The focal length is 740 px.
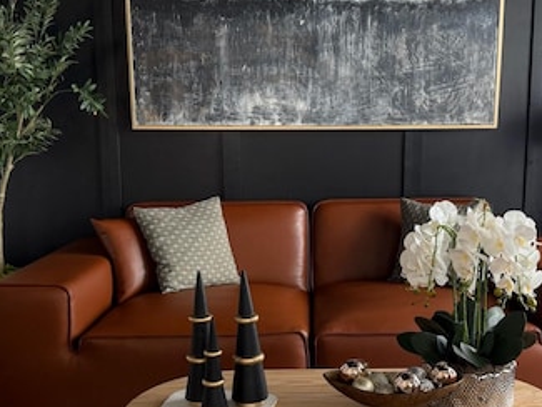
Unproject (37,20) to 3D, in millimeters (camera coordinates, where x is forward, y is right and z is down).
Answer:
(3369, -1034, -808)

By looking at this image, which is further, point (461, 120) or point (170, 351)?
point (461, 120)

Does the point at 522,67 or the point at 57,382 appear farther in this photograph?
the point at 522,67

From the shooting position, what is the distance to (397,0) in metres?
3.61

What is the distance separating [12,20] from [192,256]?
4.70 feet

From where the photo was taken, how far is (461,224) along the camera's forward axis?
5.96 feet

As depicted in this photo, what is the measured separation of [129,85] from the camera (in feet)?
12.2

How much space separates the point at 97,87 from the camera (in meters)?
3.73

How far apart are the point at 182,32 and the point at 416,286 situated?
2.24m

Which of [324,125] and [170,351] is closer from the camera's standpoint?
[170,351]

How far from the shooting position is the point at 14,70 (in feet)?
10.7

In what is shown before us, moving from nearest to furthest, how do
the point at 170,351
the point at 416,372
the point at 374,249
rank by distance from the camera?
the point at 416,372, the point at 170,351, the point at 374,249

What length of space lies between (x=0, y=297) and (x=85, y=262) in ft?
1.36

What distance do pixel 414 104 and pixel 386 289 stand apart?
1033 mm

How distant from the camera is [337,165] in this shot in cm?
375

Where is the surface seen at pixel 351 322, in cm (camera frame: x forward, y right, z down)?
(277, 31, 45)

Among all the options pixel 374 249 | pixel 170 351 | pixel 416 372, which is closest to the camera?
pixel 416 372

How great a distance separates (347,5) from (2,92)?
1.65 metres

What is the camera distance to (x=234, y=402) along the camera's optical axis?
1973 mm

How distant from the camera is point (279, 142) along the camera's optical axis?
12.3 ft

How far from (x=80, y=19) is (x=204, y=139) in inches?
32.6

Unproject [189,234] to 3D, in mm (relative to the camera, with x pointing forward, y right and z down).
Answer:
(3231, -354, 137)

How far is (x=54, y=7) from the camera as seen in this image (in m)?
3.42
